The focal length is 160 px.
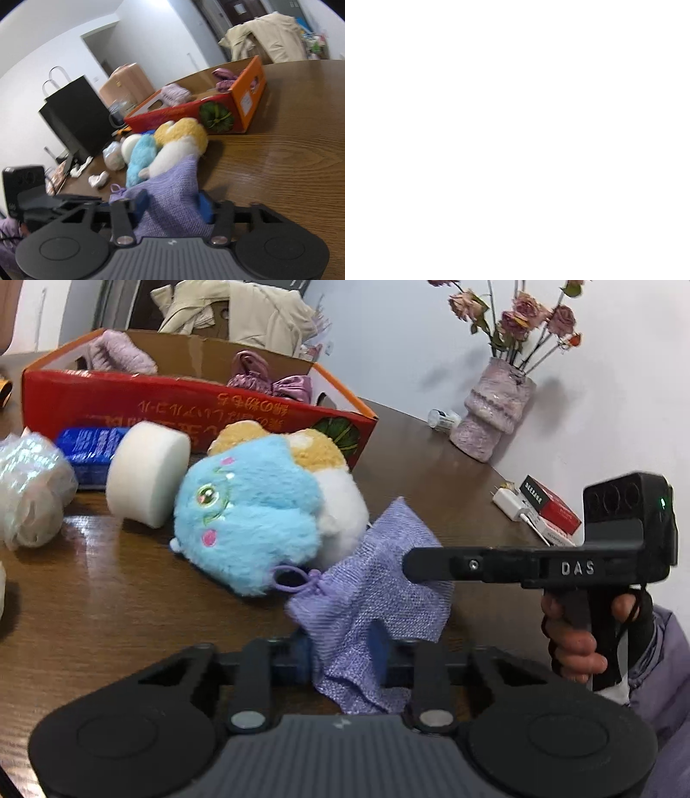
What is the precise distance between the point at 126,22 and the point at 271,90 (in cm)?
371.0

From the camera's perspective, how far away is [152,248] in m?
0.05

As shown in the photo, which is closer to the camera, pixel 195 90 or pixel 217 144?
pixel 217 144

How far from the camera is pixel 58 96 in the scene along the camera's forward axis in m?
0.49

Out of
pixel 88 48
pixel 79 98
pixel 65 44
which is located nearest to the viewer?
pixel 79 98

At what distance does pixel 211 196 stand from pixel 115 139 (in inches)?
20.02

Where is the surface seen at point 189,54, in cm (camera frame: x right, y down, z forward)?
(29.1, -182.7, 249.9)

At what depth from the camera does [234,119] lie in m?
0.21

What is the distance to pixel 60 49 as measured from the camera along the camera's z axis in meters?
1.88

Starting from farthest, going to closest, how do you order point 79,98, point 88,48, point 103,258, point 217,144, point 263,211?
point 88,48 > point 79,98 > point 217,144 > point 263,211 > point 103,258

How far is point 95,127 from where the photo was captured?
24.70 inches

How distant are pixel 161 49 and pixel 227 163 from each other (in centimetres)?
327.9

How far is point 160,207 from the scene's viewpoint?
0.13m

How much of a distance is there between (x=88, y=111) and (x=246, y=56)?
3.169 feet

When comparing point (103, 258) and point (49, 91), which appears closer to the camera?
point (103, 258)

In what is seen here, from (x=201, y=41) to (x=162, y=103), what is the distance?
2.73 meters

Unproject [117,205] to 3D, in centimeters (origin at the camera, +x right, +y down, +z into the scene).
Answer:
(-3.3, 3.0, 8.7)

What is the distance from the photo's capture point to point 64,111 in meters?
0.51

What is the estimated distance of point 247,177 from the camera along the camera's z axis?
0.16 meters

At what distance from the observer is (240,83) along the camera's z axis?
0.20 metres

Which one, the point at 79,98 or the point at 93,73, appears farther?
the point at 93,73

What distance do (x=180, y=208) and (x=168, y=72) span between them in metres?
3.45

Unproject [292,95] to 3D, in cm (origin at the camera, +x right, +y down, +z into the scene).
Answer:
(22.1, -11.1, 22.1)
